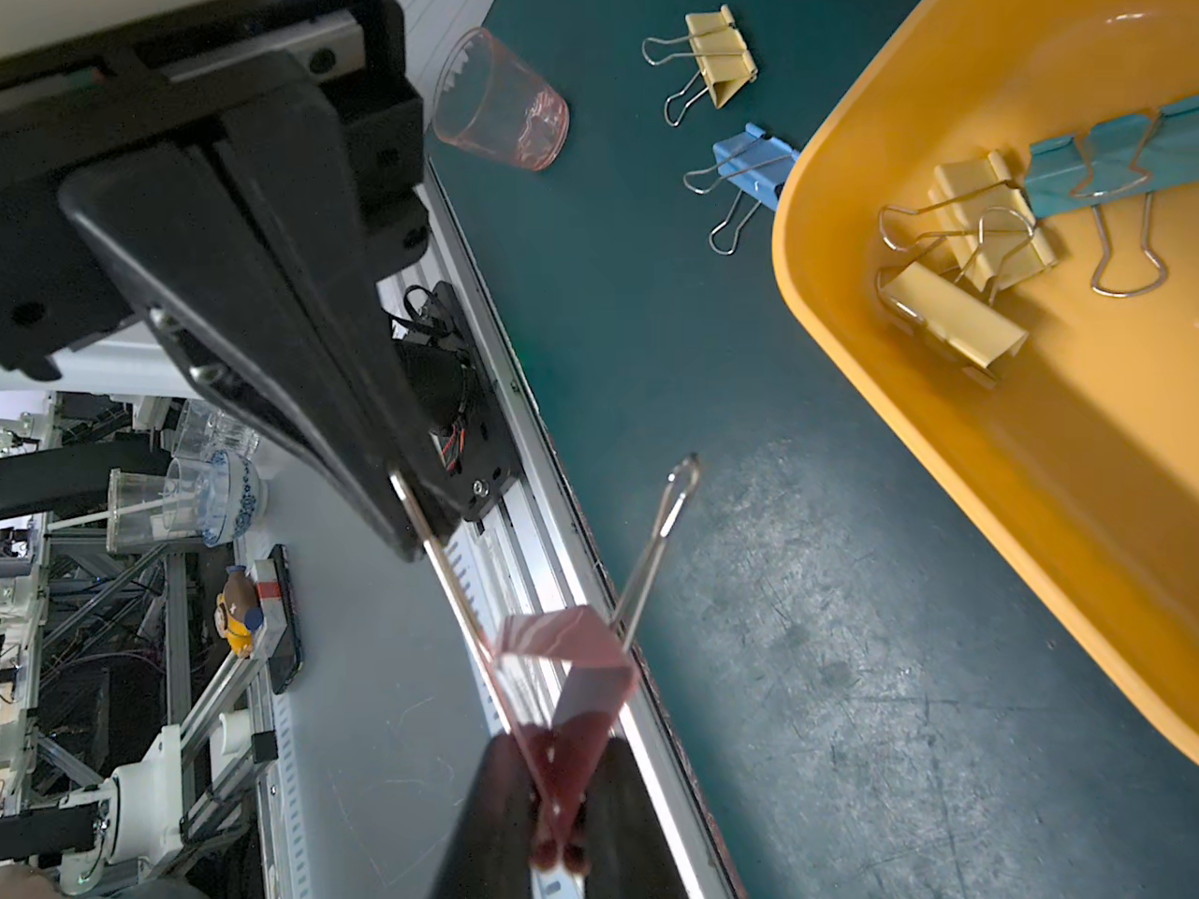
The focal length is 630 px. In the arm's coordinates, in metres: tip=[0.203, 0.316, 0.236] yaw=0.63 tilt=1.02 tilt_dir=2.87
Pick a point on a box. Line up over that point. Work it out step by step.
Box: pixel (812, 256)
Going straight down, the gripper lands at: (956, 673)
Offset right in the image ≈ -0.015 m
Offset up in the image ≈ 0.151 m
Image right, in the arm's axes = (cos(yaw), sin(yaw)) = (cos(0.63), sin(0.63)) = (0.808, 0.589)
Image up, in the arm's axes = (-sin(yaw), cos(yaw)) = (-0.589, 0.808)
Move = offset right * image right + offset up * image up = -0.015 * (0.808, 0.589) + 0.151 * (-0.589, 0.808) = (-0.101, 0.113) m
New position = tip + move = (0.203, 0.316) + (-0.101, 0.113) = (0.102, 0.429) m
Length of the move = sqrt((-0.101)^2 + 0.113^2) = 0.152 m
Lined up before the move (within 0.02 m)? 0.152 >= 0.02, so no
